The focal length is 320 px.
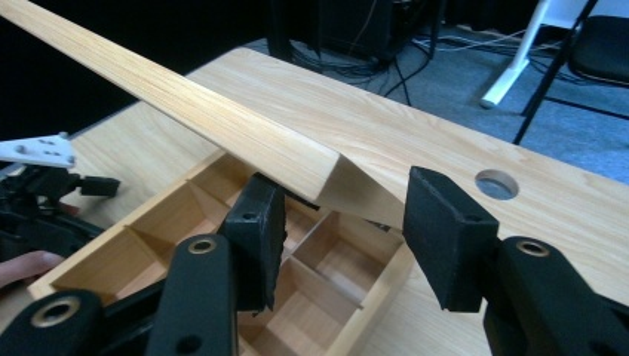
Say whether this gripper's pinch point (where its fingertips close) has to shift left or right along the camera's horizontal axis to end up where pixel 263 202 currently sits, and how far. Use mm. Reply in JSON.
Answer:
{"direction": "left", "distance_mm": 21}

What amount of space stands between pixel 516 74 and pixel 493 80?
0.332ft

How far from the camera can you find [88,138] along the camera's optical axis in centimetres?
49.7

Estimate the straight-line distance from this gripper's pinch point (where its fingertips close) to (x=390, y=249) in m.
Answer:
0.196

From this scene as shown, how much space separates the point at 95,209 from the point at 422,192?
0.438 meters

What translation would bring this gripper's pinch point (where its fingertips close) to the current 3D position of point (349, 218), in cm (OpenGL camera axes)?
(2.4, -3.2, -18.9)

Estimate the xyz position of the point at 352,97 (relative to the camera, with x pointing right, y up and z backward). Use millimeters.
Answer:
(64, 134, -535)

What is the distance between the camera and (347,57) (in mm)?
1753

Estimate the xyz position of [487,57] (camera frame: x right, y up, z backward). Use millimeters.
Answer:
(934, 650, -1727)

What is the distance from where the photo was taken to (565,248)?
1.095 ft

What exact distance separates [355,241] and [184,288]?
280 millimetres

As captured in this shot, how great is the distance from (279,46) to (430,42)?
0.769 m

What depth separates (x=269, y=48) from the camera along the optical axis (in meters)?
1.567

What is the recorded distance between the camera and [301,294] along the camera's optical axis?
308mm

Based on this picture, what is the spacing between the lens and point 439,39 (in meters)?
1.891

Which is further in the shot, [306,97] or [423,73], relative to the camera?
[423,73]

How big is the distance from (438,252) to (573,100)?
182.2 centimetres

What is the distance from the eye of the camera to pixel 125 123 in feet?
1.692

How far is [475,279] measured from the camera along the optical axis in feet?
0.244

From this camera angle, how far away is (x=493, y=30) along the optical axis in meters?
1.843

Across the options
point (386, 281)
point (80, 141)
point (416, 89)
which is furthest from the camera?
point (416, 89)

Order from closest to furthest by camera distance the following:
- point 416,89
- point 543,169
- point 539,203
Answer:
1. point 539,203
2. point 543,169
3. point 416,89

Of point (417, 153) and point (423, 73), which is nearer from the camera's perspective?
point (417, 153)

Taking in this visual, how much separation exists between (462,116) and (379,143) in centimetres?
114.0

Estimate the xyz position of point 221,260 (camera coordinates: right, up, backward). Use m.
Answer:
(-0.018, -0.016, -0.063)

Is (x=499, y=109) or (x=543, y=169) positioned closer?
(x=543, y=169)

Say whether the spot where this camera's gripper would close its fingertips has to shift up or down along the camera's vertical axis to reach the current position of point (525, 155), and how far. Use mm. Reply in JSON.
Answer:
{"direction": "up", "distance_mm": 37}
